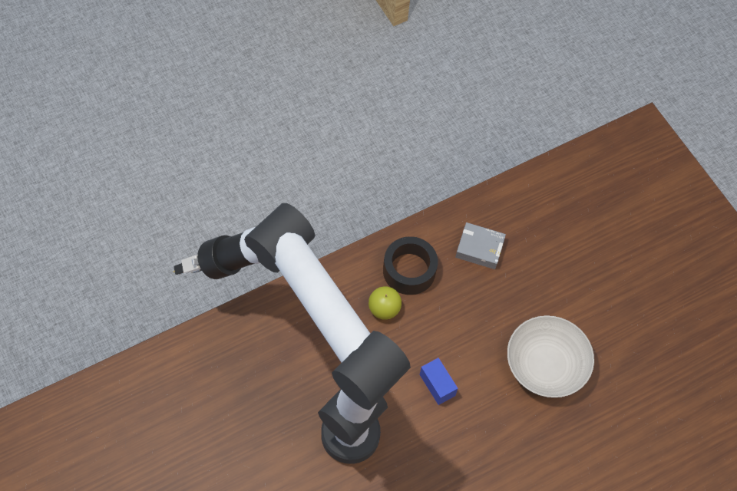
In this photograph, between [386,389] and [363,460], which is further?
[363,460]

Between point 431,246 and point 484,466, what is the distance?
1.468 ft

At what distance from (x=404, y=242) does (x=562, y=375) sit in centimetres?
40.5

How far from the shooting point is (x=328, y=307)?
6.076 ft

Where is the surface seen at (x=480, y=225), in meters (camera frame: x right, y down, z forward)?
(0.233, -0.041, 2.380)

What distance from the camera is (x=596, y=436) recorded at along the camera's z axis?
218.6cm

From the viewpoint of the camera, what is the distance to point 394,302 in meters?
2.234

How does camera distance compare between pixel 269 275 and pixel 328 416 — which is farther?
pixel 269 275

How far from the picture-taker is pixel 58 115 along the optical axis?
352.1 centimetres

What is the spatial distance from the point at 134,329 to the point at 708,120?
1.879 m

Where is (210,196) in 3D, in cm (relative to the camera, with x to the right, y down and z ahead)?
(-46.9, -14.5, 341.6)

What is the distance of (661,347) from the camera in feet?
7.463

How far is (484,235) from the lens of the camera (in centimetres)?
233.9

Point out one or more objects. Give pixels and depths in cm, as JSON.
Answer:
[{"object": "bowl", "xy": [550, 356], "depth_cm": 225.1}]

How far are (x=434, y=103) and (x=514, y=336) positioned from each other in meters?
1.505

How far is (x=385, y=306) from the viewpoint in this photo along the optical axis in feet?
7.311

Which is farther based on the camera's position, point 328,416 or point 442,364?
point 442,364

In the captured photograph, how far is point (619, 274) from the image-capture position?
2343mm
